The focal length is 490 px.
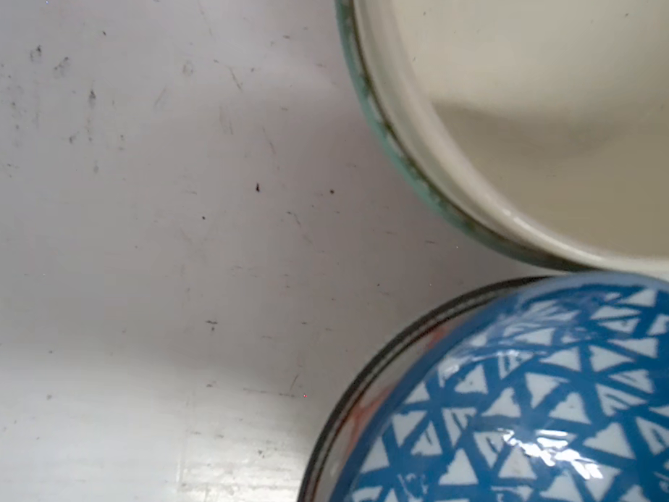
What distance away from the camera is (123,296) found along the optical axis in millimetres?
148

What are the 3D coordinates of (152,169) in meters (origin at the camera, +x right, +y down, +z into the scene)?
(-0.056, -0.023, 0.148)

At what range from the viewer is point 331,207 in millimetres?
157

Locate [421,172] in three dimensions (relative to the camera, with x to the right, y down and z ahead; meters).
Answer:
(0.016, -0.014, 0.096)

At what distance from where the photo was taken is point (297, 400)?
158 millimetres

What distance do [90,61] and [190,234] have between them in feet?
0.18

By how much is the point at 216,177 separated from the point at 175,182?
0.042 ft

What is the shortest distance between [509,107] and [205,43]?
0.09m

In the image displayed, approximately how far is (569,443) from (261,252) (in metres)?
0.10

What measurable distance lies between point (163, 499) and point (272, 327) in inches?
2.49

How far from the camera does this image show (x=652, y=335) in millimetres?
117

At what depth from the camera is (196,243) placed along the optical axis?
5.94 inches

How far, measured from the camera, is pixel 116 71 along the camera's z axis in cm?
14.6

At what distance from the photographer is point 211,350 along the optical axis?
0.15 meters

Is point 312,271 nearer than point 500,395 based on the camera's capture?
No

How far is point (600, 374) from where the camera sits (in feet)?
0.42

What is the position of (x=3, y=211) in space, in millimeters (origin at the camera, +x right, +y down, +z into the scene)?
(-99, -11, 142)

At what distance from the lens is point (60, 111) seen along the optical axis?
144 millimetres

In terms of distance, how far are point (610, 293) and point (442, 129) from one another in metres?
0.05
